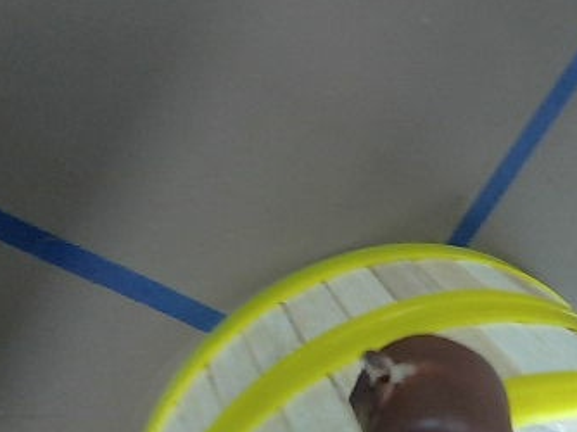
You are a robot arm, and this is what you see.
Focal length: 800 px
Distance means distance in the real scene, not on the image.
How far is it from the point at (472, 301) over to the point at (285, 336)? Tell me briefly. ~6.6 cm
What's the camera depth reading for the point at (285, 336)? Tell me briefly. Maybe 28.3 cm.
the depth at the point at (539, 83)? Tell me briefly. Around 31.7 cm.
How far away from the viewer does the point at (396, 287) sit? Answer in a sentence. It's about 28.8 cm away.
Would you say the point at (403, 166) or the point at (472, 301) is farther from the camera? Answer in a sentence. I'd go with the point at (403, 166).
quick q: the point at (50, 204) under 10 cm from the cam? Nope
